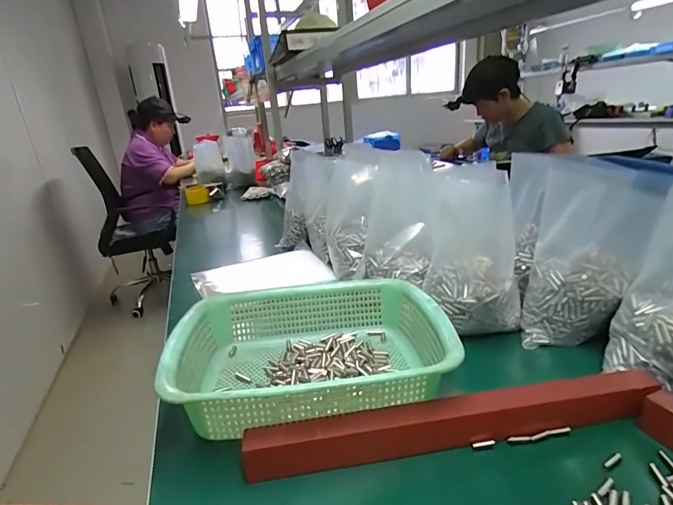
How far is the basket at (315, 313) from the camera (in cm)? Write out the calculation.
Edges: (154, 385), (452, 322)
Real span: about 35.8 cm
Apparent span = sqrt((452 - 154)^2 + (385 - 322)^2) = 305 px
Focal length: about 390 px
Distance = focal length * real span / apparent span = 390 * 35.8 / 305 = 45.8 cm
